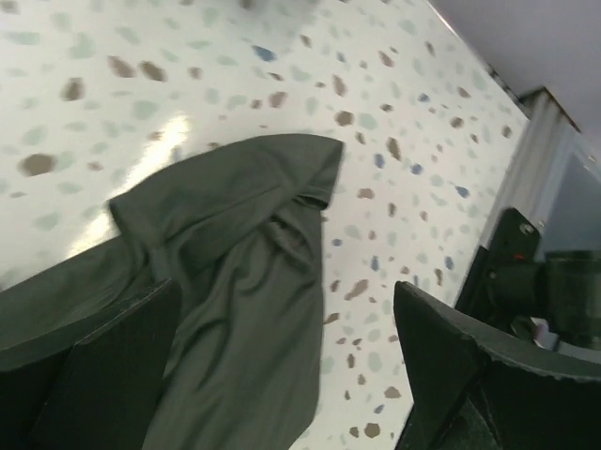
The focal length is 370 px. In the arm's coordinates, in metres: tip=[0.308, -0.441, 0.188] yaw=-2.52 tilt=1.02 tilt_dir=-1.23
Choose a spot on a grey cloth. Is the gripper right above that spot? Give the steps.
Grey cloth: at (226, 222)
Where the gripper would land: (211, 279)
Offset right in the picture ~ 0.010 m
Offset up in the picture ~ 0.046 m
Picture right, in the arm's axes = (cos(yaw), sin(yaw)) = (cos(-2.52), sin(-2.52)) = (-0.813, -0.582)
Picture up, in the arm's axes = (-sin(yaw), cos(yaw)) = (0.582, -0.813)
Move = offset right * picture right + offset up * picture up = 0.010 * (-0.813, -0.582) + 0.046 * (0.582, -0.813) = (0.019, -0.043) m
Goal = tip + move = (0.308, -0.441) + (0.019, -0.043) = (0.327, -0.484) m
Distance to move = sqrt(0.019**2 + (-0.043)**2) = 0.047 m
Lined up (within 0.02 m)? 0.047 >= 0.02, so no
